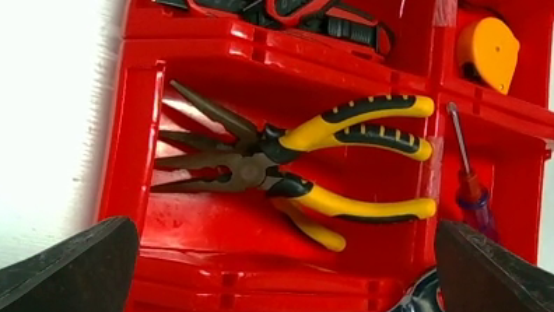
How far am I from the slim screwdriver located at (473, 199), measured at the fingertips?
267 millimetres
